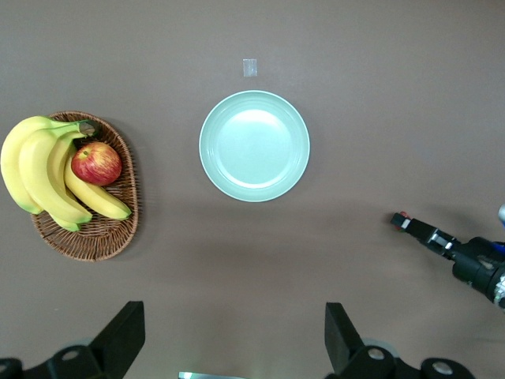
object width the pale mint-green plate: 197 millimetres
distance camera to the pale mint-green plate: 565 millimetres
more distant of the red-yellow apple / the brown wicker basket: the brown wicker basket
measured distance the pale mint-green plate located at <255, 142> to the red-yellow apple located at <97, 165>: 273 millimetres
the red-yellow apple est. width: 75 millimetres
